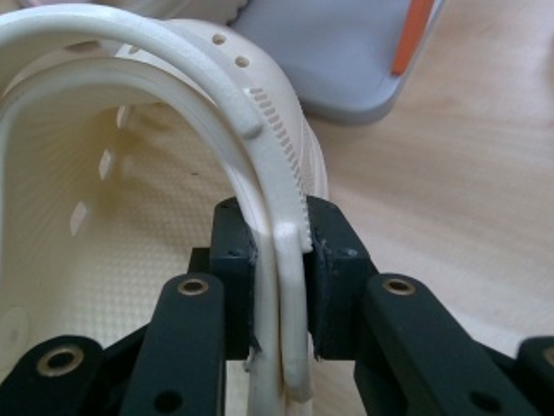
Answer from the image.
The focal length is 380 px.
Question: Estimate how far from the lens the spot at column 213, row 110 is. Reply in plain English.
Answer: The photo places the spot at column 213, row 110 at a depth of 8.3 centimetres.

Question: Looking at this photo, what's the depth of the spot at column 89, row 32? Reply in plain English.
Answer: The scene depth at the spot at column 89, row 32 is 7.5 centimetres.

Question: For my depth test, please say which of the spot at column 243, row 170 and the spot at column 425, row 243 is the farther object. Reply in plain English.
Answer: Seen from the camera, of the spot at column 243, row 170 and the spot at column 425, row 243 the further one is the spot at column 425, row 243.

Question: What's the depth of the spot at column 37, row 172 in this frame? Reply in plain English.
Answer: Relative to the camera, the spot at column 37, row 172 sits at a depth of 12.4 centimetres.

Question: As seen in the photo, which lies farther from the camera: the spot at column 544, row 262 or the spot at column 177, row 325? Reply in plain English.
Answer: Measured from the camera, the farther of the spot at column 544, row 262 and the spot at column 177, row 325 is the spot at column 544, row 262.

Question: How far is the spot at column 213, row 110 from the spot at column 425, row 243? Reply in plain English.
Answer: Between the spot at column 213, row 110 and the spot at column 425, row 243, the distance is 14.0 centimetres.

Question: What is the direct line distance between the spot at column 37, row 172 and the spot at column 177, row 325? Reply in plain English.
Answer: The segment joining the spot at column 37, row 172 and the spot at column 177, row 325 has a length of 9.8 centimetres.

